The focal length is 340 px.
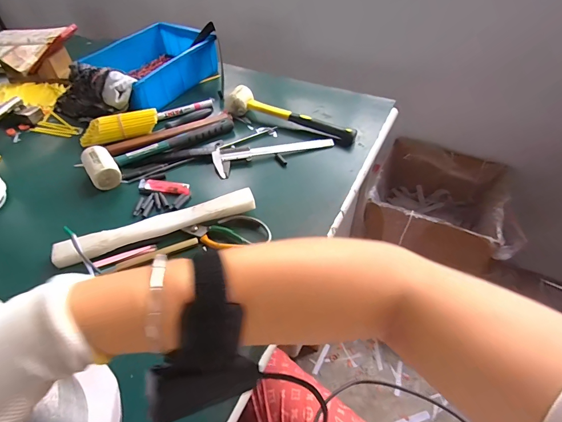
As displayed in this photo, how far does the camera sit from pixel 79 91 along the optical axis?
0.739 meters

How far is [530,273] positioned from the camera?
4.446ft

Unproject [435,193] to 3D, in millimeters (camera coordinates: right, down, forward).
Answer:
(569, -63, 1292)

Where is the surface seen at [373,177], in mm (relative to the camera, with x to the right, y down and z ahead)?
(283, -101, 1067)

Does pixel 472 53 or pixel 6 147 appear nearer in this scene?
pixel 6 147

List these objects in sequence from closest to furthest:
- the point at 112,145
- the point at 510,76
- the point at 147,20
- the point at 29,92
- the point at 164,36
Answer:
the point at 112,145
the point at 29,92
the point at 164,36
the point at 510,76
the point at 147,20

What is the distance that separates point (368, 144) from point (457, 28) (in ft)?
2.639

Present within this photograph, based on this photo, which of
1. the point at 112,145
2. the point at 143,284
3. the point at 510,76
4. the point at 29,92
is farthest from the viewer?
the point at 510,76

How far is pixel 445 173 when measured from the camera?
1.229 meters

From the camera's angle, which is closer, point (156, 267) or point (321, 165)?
point (156, 267)

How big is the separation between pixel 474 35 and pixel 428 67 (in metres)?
0.190

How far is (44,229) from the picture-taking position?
0.553 metres

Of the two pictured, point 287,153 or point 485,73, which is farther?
point 485,73

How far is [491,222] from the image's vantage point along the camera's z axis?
95.6 cm

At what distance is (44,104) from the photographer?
80.0 centimetres

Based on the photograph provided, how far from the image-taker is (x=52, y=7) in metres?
1.826

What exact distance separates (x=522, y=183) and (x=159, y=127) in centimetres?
124.8

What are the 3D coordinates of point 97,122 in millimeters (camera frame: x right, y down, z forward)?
(-364, -176, 676)

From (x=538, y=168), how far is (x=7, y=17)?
2.964 metres

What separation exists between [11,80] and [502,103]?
1508 millimetres

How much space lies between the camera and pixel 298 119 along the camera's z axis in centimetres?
71.1

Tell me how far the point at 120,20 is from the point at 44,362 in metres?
2.053

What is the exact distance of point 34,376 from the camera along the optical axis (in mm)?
159
